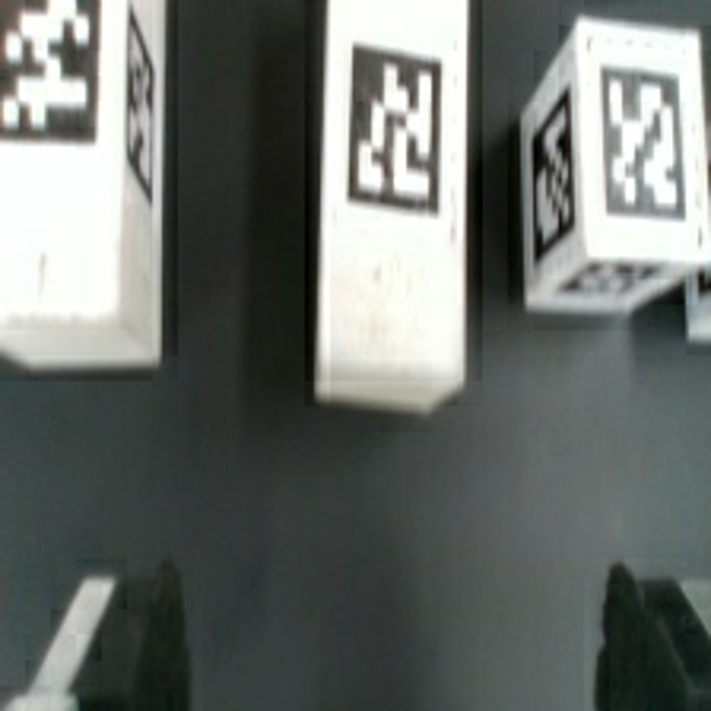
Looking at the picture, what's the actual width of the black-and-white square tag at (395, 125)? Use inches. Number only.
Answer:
0.7
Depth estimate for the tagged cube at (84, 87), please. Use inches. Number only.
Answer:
3.9
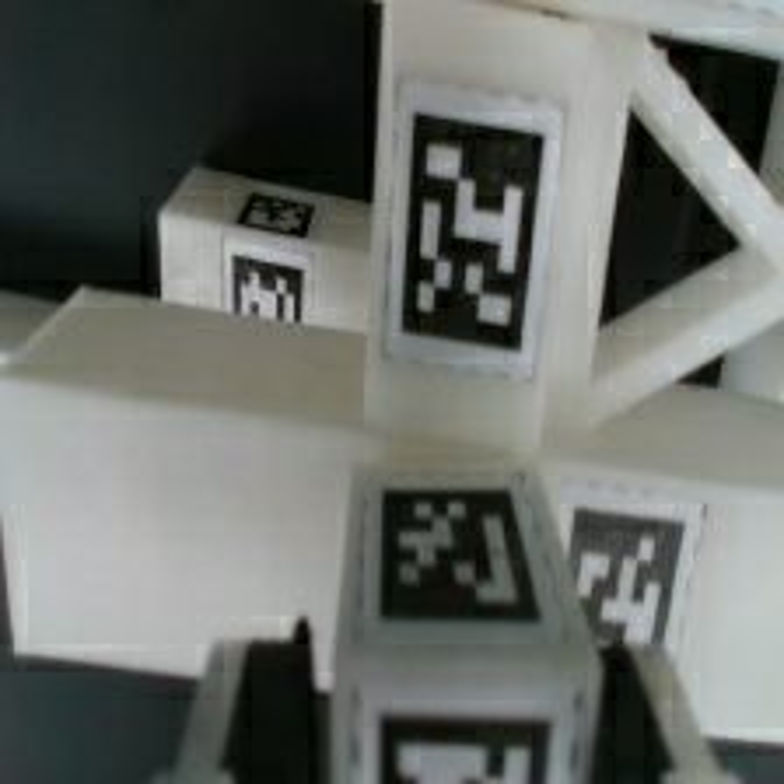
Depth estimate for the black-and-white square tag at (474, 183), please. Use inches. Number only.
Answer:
3.4
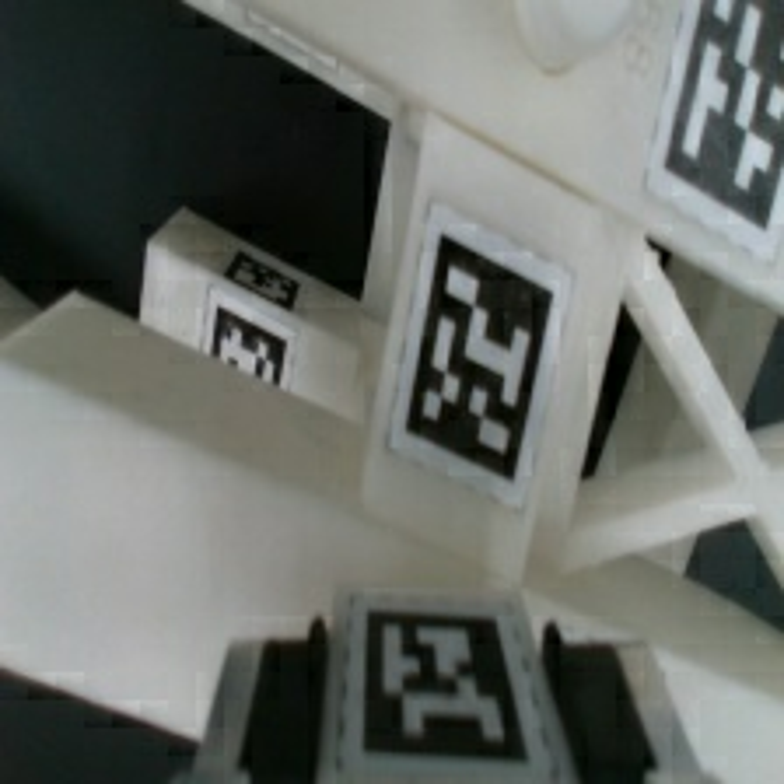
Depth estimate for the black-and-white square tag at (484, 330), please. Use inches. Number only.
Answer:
3.7
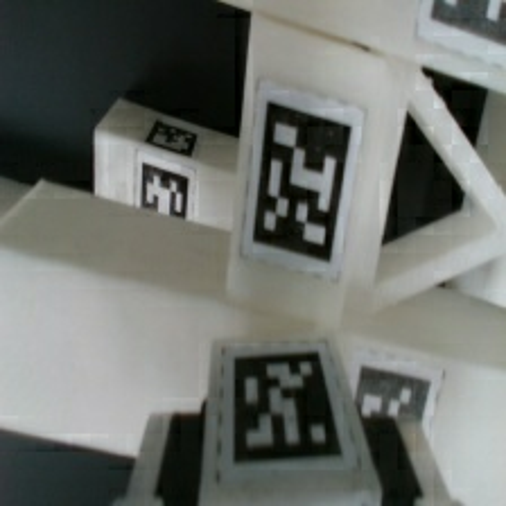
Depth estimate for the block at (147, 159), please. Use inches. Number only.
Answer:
6.1
